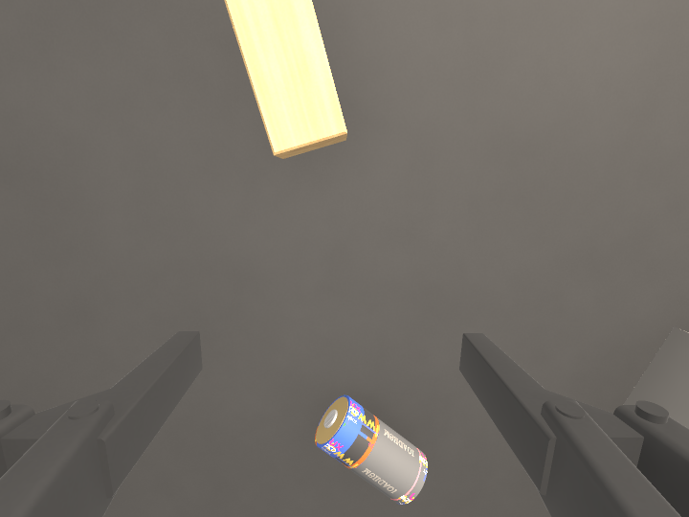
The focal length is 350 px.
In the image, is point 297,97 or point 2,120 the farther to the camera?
point 2,120

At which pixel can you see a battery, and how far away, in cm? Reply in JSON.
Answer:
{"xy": [371, 450], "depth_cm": 15.5}

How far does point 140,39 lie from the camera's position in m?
0.14

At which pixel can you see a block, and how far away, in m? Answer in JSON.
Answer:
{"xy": [288, 74], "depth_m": 0.121}

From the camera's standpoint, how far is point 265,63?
12.0 cm

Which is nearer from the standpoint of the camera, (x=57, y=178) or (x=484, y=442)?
(x=57, y=178)

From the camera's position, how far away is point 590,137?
15.0 centimetres

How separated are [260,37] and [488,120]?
0.10 metres

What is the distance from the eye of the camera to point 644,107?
0.15 m

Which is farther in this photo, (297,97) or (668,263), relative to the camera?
(668,263)

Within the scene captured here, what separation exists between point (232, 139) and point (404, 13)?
0.283ft

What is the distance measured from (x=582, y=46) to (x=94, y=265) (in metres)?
0.23

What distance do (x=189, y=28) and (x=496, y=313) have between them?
18.2cm

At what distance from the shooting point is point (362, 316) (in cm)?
16.7

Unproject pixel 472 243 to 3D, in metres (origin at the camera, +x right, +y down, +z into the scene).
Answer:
(0.059, -0.007, 0.160)

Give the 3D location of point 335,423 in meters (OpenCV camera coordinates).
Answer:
(-0.004, 0.075, 0.158)

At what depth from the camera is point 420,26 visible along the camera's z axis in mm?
140

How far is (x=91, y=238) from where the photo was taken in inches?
6.14

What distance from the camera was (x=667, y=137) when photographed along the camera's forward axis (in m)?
0.15
